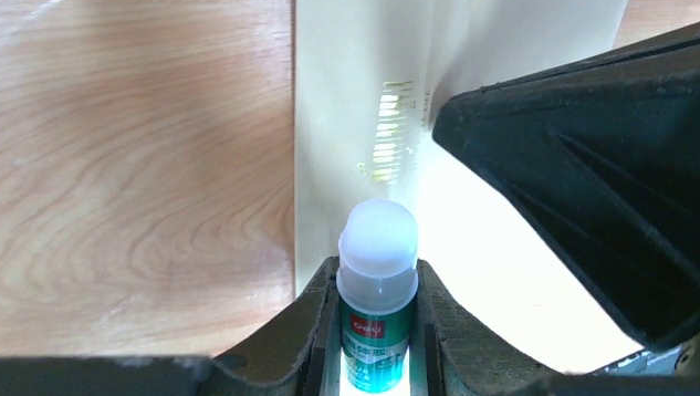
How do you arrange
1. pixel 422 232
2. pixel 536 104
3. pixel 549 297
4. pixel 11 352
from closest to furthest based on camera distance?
pixel 536 104
pixel 11 352
pixel 422 232
pixel 549 297

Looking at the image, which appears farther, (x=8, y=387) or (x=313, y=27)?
(x=313, y=27)

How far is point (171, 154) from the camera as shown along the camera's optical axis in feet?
0.391

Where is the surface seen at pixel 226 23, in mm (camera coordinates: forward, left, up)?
(108, 27, 38)

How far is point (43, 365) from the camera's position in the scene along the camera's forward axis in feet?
0.112

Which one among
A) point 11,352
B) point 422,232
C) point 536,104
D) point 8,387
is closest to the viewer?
point 8,387

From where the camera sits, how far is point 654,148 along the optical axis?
93 mm

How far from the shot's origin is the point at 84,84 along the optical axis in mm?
104

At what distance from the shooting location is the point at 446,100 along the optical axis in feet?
0.466

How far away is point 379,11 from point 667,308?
9.7 centimetres

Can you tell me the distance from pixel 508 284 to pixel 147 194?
0.499 feet

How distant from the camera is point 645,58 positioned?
3.75 inches

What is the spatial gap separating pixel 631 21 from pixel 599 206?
85mm

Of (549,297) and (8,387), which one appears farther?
(549,297)

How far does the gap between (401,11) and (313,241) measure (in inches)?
2.83

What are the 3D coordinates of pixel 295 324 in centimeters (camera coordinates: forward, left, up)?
(9.2, 1.0, -2.4)

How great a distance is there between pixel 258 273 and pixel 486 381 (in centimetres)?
10.0

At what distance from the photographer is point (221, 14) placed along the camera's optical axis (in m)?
0.107

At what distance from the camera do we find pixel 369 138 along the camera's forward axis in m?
0.139

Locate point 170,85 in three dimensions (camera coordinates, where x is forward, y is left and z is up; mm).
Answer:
(111, 40, 25)

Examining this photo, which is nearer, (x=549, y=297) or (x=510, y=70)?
(x=510, y=70)

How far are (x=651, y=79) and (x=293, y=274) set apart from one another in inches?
4.41

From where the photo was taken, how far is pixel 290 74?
4.73 inches
